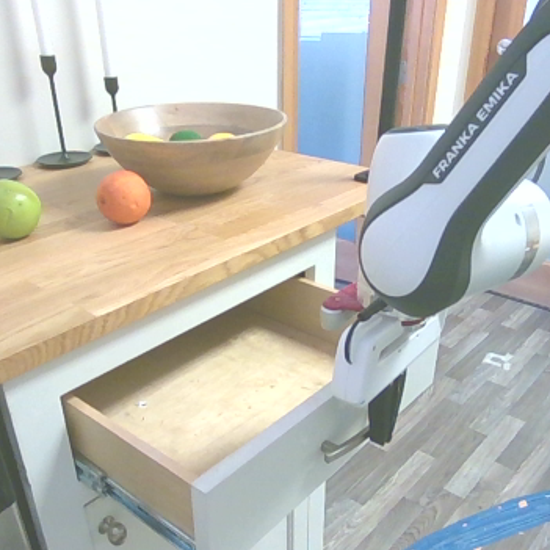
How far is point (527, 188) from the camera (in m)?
0.512
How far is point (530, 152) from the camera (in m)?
0.393
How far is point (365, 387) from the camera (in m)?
0.595
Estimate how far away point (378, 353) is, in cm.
60.3
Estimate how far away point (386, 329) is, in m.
0.597
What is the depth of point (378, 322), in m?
0.601
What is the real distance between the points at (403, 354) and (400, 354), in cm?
0.8
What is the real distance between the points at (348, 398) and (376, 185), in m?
0.203
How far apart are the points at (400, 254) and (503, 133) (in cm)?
10.8
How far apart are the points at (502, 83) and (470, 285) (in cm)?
14.3
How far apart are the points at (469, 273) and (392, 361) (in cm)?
19.7
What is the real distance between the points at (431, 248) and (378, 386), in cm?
21.0
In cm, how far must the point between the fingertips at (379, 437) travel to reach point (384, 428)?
2.8
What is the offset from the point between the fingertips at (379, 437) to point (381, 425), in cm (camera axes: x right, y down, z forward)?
-0.3, -1.8, -2.3
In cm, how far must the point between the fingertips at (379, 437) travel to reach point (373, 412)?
4.2
